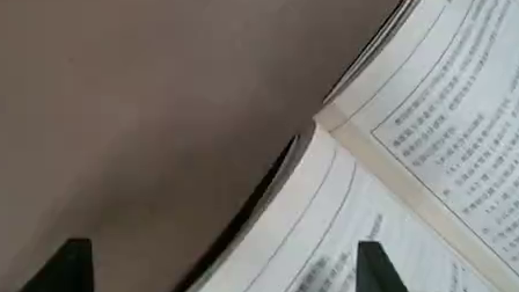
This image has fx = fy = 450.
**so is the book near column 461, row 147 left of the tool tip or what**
no

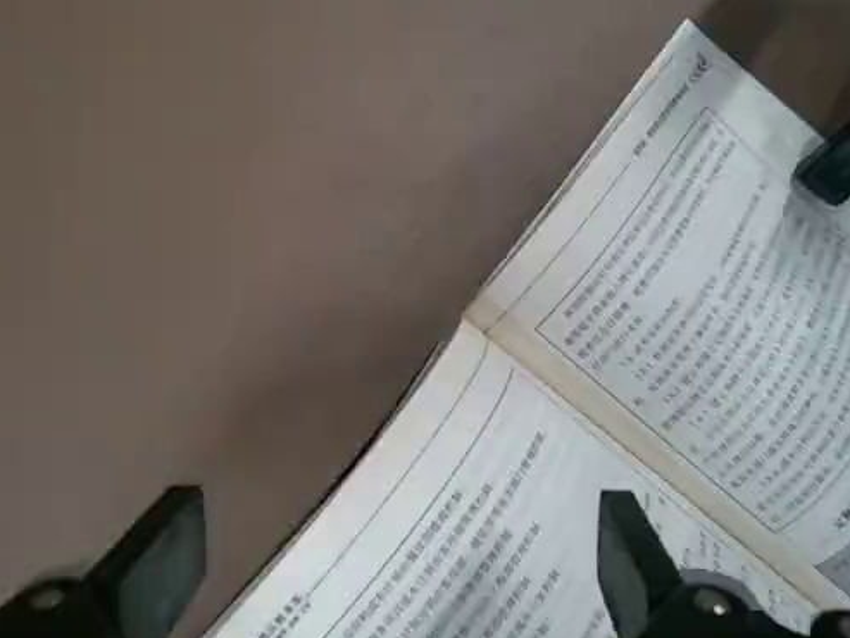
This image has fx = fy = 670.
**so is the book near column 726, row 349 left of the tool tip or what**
no

